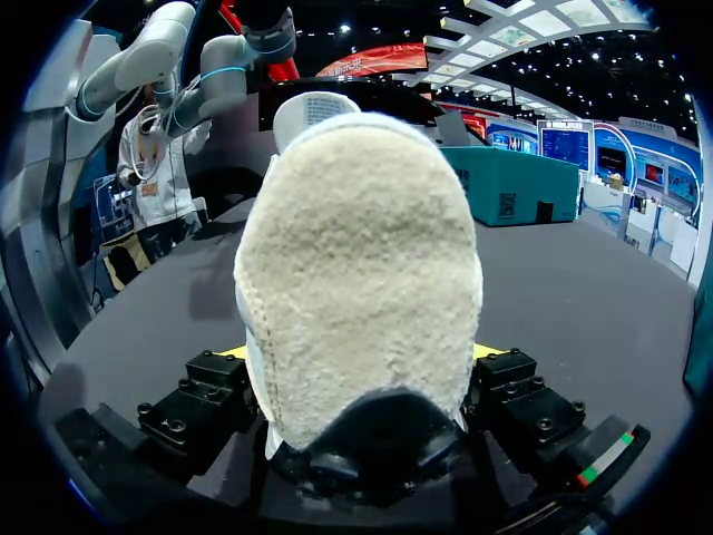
- Quick sanity check: pixel (x=508, y=212) more than 70 centimetres out from the camera? Return a boolean.
- False
- Taking pixel (x=494, y=366) as the closer one, how much farther is pixel (x=546, y=138)?
- 445.2 centimetres.
- Give the depth of pixel (x=492, y=156) relative to the camera.
- 32.5 centimetres.
- Pixel (x=313, y=309) is how far from the camera?
- 5.1 centimetres.
- Which is more close to camera, pixel (x=430, y=59) or pixel (x=411, y=362)?
- Pixel (x=411, y=362).
- Next, the distance between pixel (x=546, y=138) and pixel (x=411, y=362).
- 764.7 centimetres.
